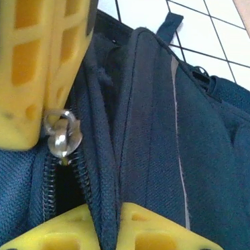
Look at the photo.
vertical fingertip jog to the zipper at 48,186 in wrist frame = up 0.02 m
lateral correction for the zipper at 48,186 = left
